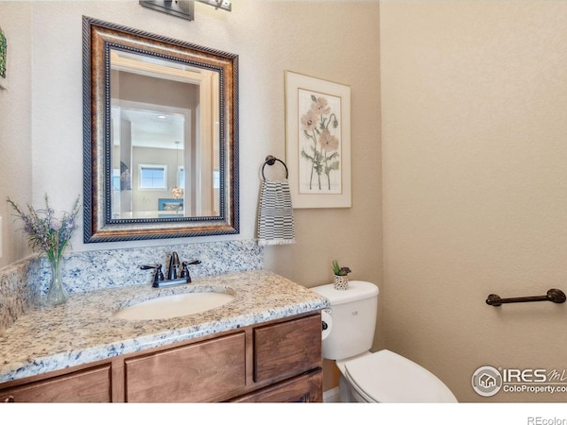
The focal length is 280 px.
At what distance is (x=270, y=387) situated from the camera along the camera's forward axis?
857mm

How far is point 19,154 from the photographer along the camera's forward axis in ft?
2.97

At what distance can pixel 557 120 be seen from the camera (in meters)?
1.09

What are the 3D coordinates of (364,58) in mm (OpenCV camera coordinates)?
(500, -953, 1747)

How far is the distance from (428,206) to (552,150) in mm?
560

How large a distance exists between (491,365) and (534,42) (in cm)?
141

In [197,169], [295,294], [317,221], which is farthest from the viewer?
[317,221]

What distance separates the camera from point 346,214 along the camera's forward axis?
1676 mm

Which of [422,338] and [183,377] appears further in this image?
[422,338]

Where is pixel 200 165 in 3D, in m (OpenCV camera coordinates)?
(-0.36, -0.21, 1.25)

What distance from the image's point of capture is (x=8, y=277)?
2.50 feet

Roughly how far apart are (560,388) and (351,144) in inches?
55.6

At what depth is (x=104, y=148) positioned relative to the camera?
1.08m

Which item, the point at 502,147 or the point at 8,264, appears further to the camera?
the point at 502,147

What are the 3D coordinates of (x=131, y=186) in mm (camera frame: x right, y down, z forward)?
(-598, -103, 1125)

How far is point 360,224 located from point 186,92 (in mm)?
1180

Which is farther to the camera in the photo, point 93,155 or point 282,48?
point 282,48

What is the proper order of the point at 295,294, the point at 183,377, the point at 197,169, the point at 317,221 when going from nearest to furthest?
1. the point at 183,377
2. the point at 295,294
3. the point at 197,169
4. the point at 317,221

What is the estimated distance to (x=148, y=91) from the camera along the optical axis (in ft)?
3.82

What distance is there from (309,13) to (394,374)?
184cm

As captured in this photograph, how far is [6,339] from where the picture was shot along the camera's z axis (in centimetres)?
68

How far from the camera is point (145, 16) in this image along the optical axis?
114 cm

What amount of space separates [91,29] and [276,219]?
1.03 m
